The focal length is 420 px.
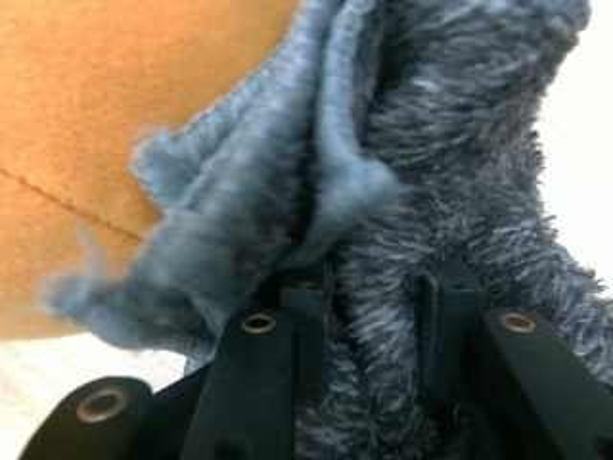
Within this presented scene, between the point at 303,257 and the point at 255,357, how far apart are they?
29 mm

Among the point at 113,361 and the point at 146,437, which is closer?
the point at 146,437

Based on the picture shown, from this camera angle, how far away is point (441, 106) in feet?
0.260

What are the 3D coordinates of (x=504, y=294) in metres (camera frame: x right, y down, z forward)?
(0.044, 0.014, 0.089)

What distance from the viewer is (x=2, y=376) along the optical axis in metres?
0.119

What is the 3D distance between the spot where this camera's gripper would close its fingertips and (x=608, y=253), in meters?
0.071

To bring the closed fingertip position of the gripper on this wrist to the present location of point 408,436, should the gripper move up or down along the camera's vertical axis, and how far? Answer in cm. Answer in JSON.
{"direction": "down", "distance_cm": 3.4}

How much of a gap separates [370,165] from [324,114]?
13 millimetres

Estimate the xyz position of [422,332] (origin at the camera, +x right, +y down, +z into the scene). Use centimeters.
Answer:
(2.3, 2.0, 8.1)

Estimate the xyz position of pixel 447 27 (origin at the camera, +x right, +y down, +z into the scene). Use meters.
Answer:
(0.026, -0.037, 0.075)

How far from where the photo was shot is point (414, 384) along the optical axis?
8.1 cm

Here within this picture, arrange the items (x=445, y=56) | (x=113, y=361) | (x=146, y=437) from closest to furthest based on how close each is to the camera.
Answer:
(x=146, y=437)
(x=445, y=56)
(x=113, y=361)

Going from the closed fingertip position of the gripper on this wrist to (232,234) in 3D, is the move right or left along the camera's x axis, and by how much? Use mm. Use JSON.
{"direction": "left", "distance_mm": 29}

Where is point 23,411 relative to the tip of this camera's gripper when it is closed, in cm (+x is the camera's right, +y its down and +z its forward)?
(-9.1, 4.3, 0.5)

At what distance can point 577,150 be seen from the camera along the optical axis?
0.119m

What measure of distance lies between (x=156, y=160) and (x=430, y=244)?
58 mm

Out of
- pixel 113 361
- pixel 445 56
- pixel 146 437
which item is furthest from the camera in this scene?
pixel 113 361

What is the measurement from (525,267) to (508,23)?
50mm

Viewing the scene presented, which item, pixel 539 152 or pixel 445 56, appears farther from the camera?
pixel 539 152

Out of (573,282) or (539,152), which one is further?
(539,152)

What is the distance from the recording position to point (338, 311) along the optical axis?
0.085 m

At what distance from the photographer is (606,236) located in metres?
0.114

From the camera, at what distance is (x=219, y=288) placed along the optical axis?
0.281 feet

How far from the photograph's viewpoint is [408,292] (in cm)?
8.3

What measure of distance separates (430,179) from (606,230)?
2.74 inches

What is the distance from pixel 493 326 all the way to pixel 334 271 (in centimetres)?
3.2

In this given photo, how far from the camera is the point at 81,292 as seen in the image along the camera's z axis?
3.52 inches
